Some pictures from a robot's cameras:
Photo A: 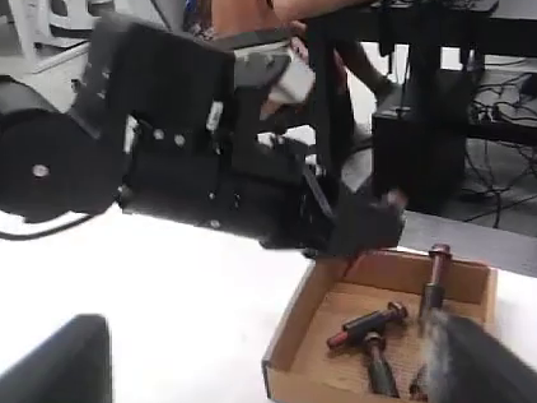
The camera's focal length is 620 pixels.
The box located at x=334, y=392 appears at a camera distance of 45 cm.
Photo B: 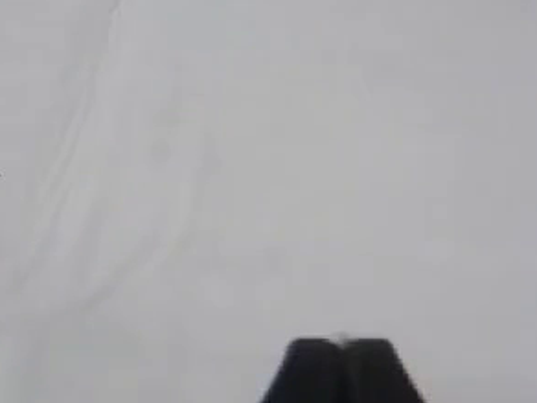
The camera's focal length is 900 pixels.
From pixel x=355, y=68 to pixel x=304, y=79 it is 3 cm.
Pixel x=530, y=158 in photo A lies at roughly 224 cm from the camera.
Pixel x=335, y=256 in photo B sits 33 cm from the camera.
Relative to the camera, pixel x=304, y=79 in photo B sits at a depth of 41 cm.
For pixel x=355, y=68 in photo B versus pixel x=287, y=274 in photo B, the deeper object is pixel x=355, y=68 in photo B.
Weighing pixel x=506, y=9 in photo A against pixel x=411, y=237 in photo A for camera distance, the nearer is pixel x=411, y=237 in photo A.
